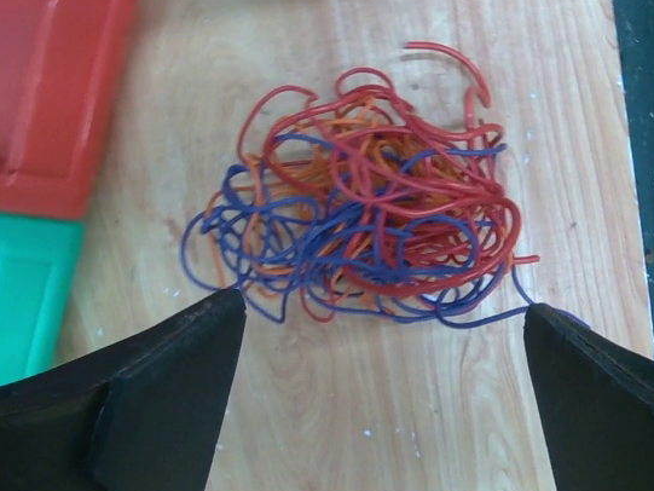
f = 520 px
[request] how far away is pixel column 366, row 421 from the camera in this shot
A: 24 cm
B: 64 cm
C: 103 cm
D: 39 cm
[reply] A
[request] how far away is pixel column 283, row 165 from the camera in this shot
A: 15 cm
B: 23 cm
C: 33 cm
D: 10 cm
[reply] B
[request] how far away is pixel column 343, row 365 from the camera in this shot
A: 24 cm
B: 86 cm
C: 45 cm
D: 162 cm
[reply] A
